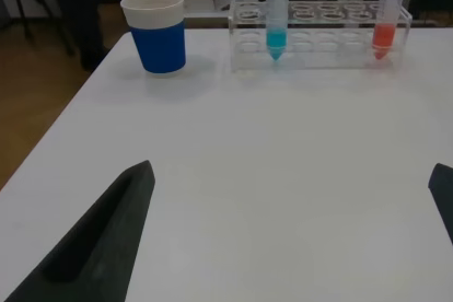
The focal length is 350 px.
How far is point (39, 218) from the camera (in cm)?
30.3
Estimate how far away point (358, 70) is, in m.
0.500
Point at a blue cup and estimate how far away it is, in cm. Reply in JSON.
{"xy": [154, 12], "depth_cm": 42.2}
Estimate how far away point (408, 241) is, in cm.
28.4
